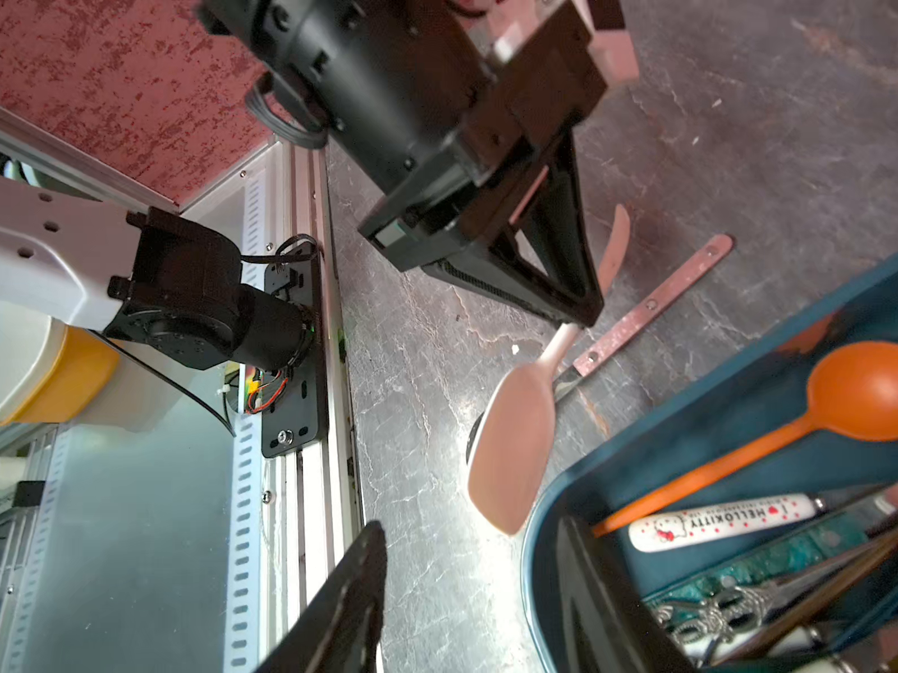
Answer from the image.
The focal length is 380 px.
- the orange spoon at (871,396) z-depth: 17.0 cm
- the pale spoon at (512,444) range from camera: 14.9 cm
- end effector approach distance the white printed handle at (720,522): 6.4 cm
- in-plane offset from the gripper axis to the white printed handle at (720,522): 12.1 cm to the right / 7.3 cm down
